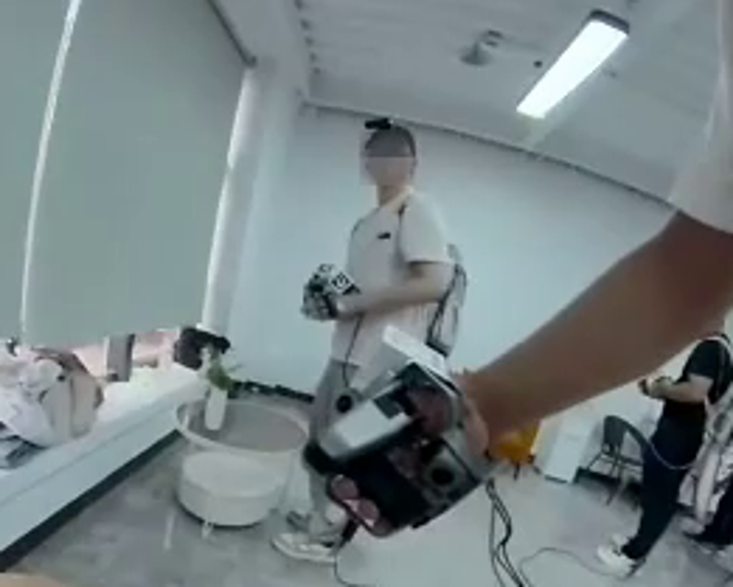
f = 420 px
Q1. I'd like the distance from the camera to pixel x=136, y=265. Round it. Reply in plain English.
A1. The camera sees pixel x=136, y=265 at a depth of 6 ft.

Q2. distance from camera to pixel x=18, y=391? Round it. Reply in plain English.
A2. The depth at pixel x=18, y=391 is 3 ft.

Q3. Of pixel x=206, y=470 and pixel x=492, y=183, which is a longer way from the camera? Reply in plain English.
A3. As for pixel x=206, y=470 and pixel x=492, y=183, the farther away is pixel x=492, y=183.

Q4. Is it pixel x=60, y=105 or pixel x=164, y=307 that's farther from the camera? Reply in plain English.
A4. Of pixel x=60, y=105 and pixel x=164, y=307, the one with the larger depth is pixel x=164, y=307.

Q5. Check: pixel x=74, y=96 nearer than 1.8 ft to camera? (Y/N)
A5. N

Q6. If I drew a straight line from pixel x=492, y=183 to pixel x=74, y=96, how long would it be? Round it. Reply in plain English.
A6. The distance from pixel x=492, y=183 to pixel x=74, y=96 is 12 ft.

